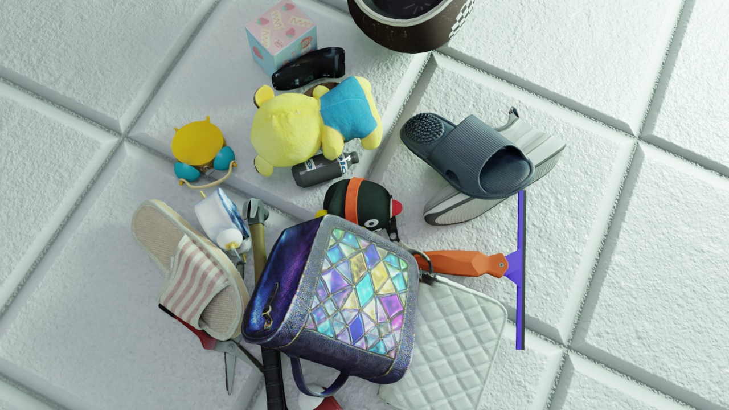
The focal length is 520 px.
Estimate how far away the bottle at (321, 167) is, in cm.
86.0
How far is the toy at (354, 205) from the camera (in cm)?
80.9
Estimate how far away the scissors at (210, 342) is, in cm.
79.3
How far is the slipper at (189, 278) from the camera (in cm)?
76.4
